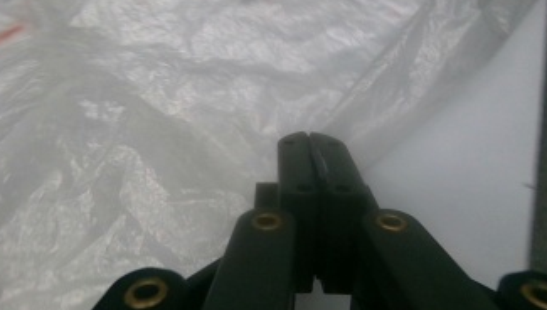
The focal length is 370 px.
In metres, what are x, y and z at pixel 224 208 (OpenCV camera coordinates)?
(-0.014, 0.015, 0.102)

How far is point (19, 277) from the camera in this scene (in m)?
0.110

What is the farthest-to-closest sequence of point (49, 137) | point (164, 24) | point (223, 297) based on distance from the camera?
1. point (164, 24)
2. point (49, 137)
3. point (223, 297)

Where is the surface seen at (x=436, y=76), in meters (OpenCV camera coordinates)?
(0.055, -0.026, 0.121)

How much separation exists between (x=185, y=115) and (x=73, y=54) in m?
0.064

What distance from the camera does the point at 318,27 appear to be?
0.511ft

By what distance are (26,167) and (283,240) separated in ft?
0.356

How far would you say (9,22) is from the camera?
170 mm

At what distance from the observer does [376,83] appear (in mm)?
125

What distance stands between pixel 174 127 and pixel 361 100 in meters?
0.067

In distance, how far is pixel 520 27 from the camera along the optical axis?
0.465ft

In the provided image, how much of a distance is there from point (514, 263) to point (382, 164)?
4.7cm

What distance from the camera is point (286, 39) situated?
0.153 metres

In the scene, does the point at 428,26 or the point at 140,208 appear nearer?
the point at 140,208

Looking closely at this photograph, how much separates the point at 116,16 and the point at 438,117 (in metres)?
0.144

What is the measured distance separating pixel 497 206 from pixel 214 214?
0.283ft

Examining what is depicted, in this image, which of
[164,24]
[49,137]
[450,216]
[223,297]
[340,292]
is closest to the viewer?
[223,297]

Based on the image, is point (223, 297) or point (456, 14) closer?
point (223, 297)

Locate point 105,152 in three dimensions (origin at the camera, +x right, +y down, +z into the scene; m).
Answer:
(-0.059, -0.001, 0.130)

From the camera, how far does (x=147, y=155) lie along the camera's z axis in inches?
5.04

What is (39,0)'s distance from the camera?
0.177m

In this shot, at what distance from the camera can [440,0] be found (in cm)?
15.6

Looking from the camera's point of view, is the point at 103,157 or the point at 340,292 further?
the point at 103,157
